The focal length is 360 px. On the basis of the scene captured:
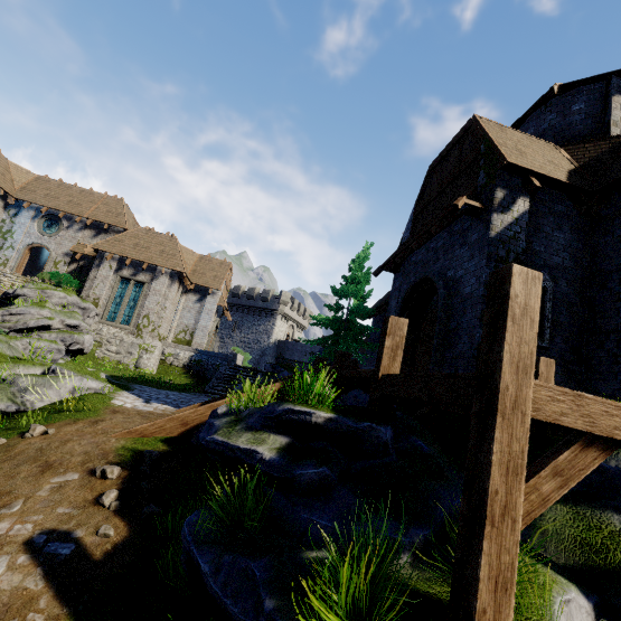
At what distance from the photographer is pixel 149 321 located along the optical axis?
2697 cm

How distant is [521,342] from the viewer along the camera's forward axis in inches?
125

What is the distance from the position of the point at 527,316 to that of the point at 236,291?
52.7 meters

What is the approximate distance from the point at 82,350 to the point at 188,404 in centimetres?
1197

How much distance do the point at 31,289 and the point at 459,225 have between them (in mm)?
23468

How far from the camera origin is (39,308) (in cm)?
1982

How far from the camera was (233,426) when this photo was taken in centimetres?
576

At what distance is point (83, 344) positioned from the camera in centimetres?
2062

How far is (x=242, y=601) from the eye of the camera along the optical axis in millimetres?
3678

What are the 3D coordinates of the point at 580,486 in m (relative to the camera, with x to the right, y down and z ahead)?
(3.94, 2.56, 5.14)

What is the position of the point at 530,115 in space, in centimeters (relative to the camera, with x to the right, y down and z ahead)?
(874, -772, 1379)

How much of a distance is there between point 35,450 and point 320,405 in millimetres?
5791

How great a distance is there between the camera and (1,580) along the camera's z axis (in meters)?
4.68

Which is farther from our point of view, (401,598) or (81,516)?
(81,516)

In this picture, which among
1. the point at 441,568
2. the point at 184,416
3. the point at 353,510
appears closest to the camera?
the point at 441,568

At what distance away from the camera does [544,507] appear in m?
3.06

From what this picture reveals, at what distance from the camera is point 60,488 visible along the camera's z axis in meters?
6.25

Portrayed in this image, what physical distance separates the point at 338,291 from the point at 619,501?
63.2 feet

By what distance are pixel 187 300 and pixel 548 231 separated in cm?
2737

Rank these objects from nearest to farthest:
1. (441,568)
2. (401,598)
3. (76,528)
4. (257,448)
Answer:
(401,598) < (441,568) < (257,448) < (76,528)

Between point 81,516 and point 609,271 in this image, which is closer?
point 81,516

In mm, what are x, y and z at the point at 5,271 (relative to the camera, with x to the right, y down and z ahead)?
(-21193, -2745, 25588)

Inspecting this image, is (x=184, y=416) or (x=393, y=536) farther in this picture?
(x=184, y=416)
